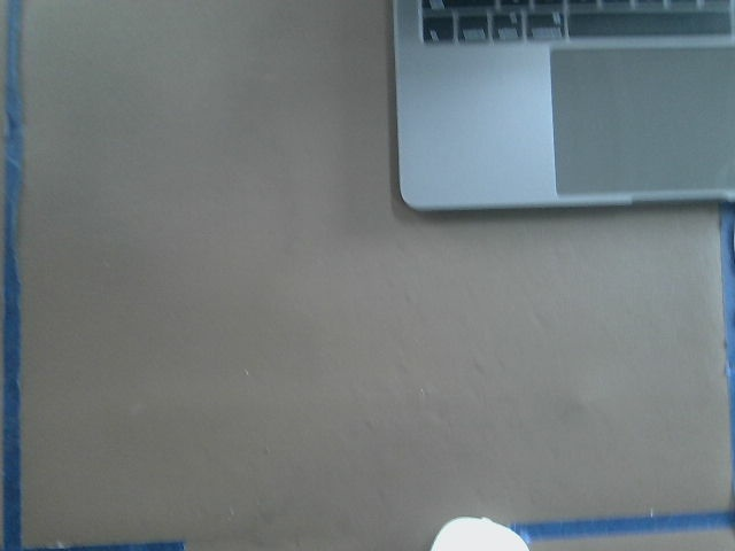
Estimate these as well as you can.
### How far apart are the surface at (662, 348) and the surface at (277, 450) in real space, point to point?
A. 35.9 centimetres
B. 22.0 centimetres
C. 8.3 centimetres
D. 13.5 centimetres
B

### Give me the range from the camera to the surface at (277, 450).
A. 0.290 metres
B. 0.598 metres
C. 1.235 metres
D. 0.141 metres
A

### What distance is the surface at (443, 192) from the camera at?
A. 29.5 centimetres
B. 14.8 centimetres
A

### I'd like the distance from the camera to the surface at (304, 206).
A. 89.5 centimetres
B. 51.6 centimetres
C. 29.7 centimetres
C

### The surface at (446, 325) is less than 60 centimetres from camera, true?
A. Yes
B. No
A

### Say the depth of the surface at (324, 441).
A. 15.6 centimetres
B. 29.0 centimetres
B

